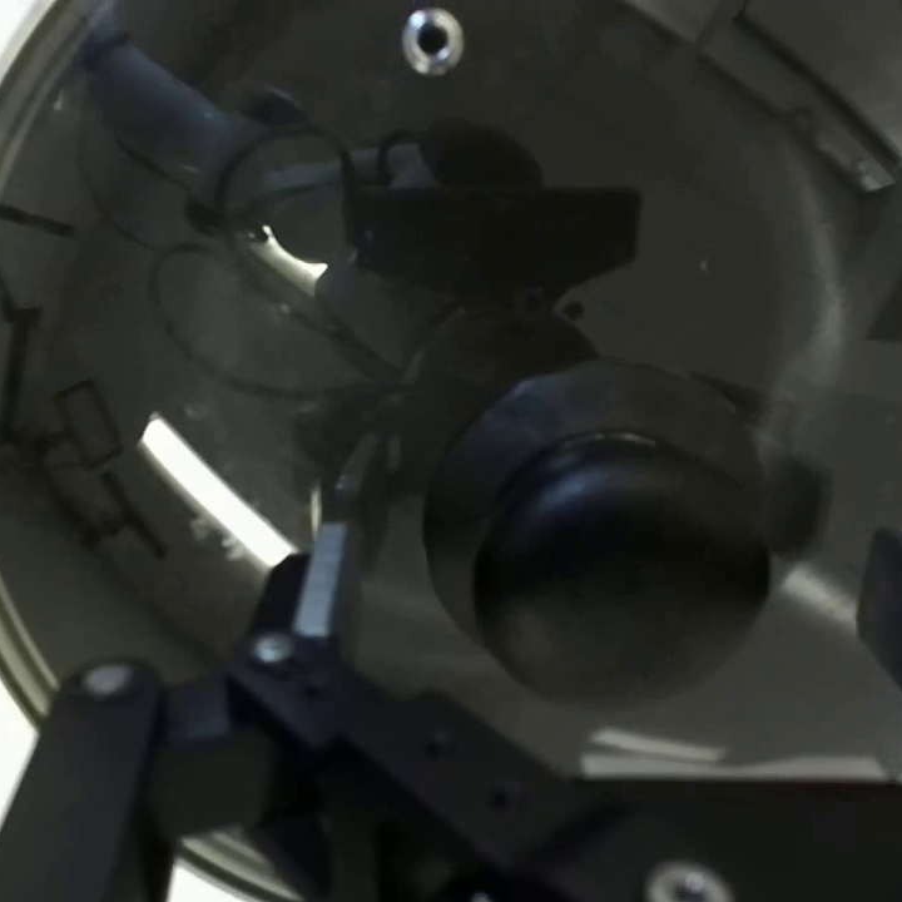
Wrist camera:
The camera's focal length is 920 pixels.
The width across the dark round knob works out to 4.4cm.
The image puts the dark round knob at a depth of 13.4cm.
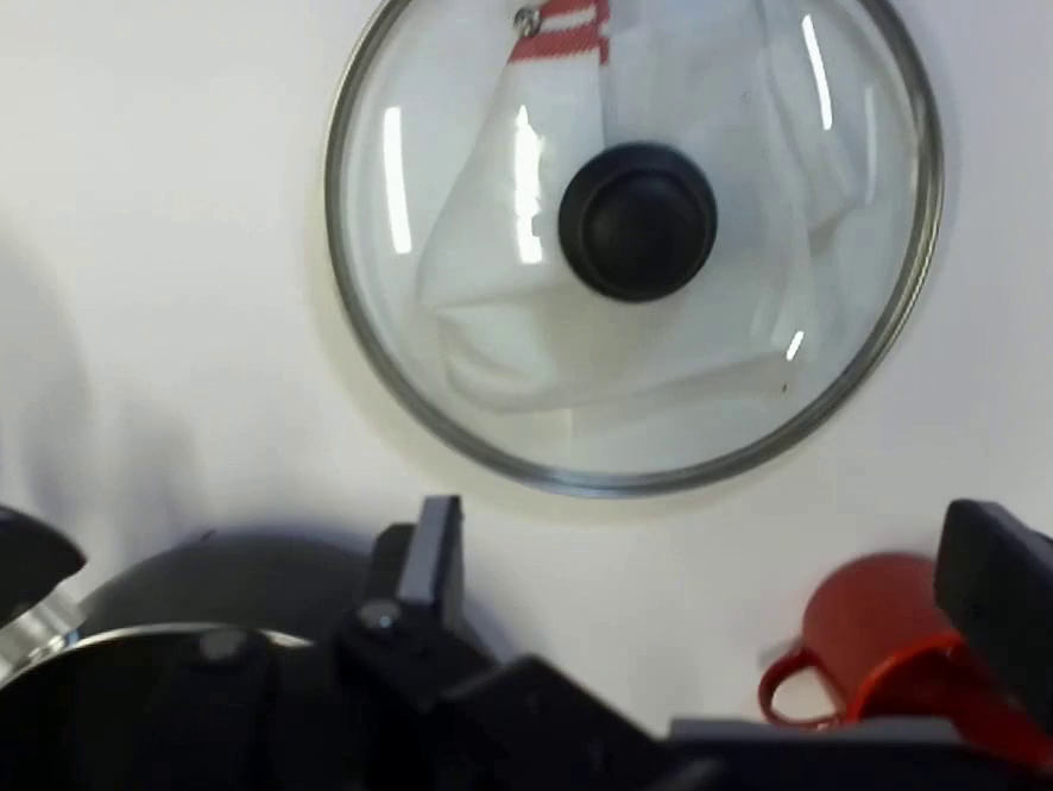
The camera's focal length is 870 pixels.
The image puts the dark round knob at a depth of 33.4cm.
